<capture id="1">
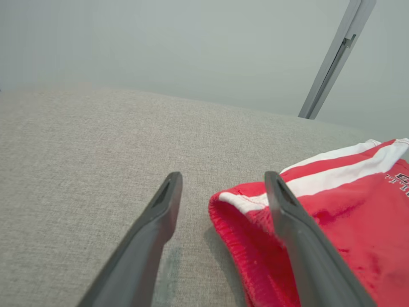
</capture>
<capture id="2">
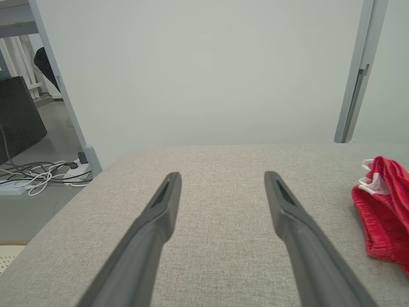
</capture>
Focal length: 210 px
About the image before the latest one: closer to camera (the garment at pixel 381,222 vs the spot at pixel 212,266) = spot at pixel 212,266
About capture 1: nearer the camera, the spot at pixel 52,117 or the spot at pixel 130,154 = spot at pixel 130,154
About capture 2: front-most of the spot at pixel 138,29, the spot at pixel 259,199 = spot at pixel 259,199
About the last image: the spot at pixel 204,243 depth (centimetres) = 23.7
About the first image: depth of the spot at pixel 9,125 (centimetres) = 24.4
